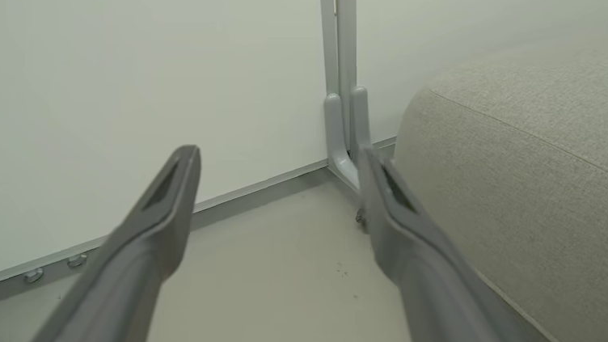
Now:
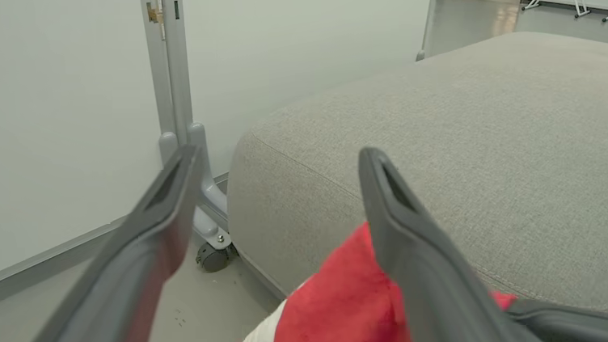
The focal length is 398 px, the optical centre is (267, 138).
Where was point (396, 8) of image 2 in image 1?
out of view
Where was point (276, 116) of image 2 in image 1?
[458, 72]
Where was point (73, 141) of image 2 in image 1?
[250, 97]
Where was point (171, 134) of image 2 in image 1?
[335, 96]
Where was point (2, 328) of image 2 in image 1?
[184, 257]
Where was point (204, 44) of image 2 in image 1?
[373, 5]
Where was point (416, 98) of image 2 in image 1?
out of view
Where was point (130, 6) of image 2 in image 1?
out of view
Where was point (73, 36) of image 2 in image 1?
out of view
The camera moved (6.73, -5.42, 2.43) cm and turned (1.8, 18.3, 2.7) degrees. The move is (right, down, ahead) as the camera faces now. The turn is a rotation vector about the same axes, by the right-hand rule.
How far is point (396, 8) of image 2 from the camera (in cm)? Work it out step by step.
In image 1: out of view, so can't triangulate
Estimated depth: about 123.2 cm
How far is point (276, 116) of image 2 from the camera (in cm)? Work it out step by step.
In image 1: (458, 72)
Lens distortion: small
With the camera's turn undone = (458, 72) rotated by (-1.8, -18.3, -2.7) degrees = (315, 85)
Disparity in x = 315 - 276 = 39 px
Pixels from centre = 315 - 267 = 48 px
Depth = (focal length * move right - pixels from centre * move ahead) / disparity = (398 * 6.73 - 48 * 2.43) / 39 = (2678.54 - 116.64) / 39 = 2561.9 / 39 = 65.7 cm
